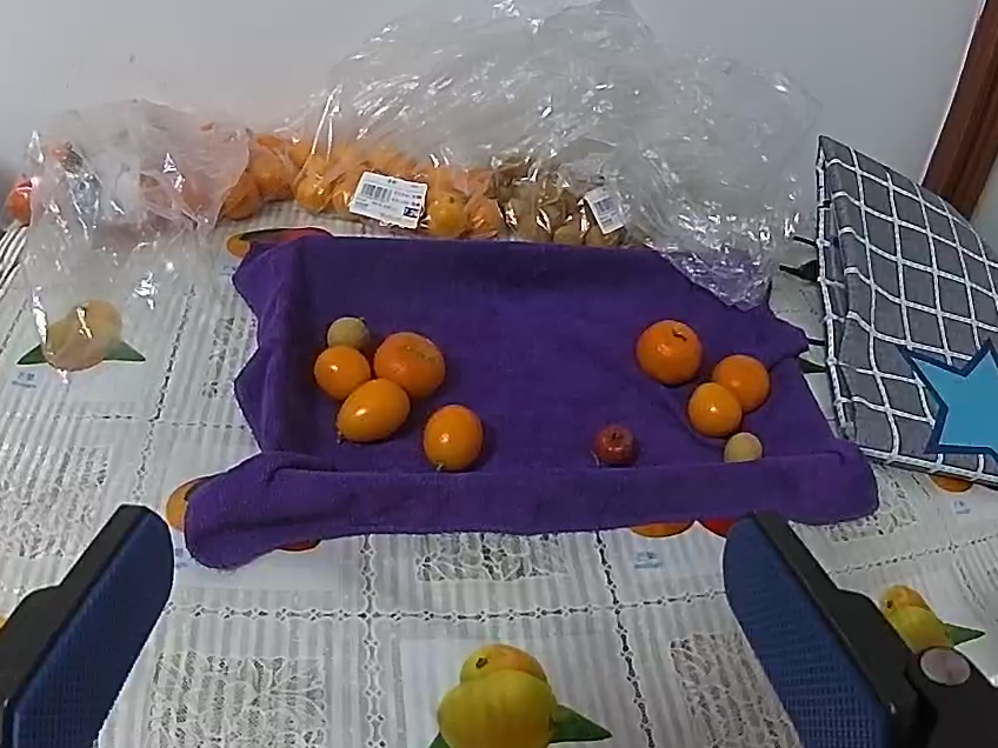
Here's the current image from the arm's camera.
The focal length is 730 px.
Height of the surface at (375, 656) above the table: 0.0 cm.
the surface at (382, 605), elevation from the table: 0.0 cm.
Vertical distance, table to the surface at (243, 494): 3.3 cm.
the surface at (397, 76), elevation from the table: 10.0 cm.
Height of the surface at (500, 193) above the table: 2.6 cm.
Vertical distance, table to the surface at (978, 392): 2.5 cm.
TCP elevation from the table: 20.7 cm.
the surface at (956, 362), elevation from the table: 2.7 cm.
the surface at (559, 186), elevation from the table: 4.8 cm.
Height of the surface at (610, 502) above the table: 1.7 cm.
